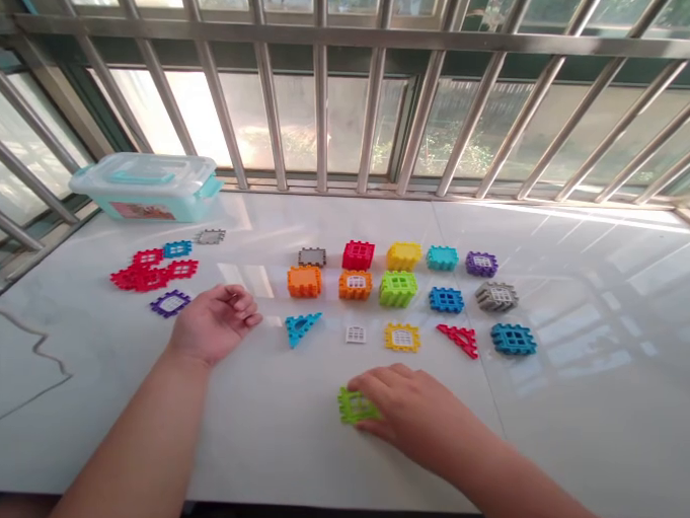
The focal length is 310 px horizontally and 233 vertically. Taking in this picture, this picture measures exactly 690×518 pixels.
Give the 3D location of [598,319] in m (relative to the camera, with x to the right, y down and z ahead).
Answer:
(0.868, 0.264, 1.125)

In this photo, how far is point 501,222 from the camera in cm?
88.7

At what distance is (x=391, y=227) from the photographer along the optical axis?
850 millimetres

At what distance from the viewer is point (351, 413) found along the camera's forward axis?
1.426 ft

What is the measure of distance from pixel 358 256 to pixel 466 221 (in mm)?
468

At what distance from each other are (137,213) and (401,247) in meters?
0.556

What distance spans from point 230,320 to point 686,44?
2.928 ft

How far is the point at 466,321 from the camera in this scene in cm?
53.9

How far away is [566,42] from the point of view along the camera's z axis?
430 millimetres

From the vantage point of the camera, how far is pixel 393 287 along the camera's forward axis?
0.497 metres

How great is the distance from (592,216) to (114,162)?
120.7 centimetres

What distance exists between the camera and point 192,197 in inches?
24.53

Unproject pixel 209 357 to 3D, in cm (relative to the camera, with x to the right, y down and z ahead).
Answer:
(-18.1, 17.0, 45.0)

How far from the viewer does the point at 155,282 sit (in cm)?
56.1

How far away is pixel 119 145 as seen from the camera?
71.3 centimetres

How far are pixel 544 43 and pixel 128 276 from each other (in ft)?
2.819

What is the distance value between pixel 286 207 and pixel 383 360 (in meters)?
0.562

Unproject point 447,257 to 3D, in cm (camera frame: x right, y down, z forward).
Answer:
(19.1, -0.7, 58.6)
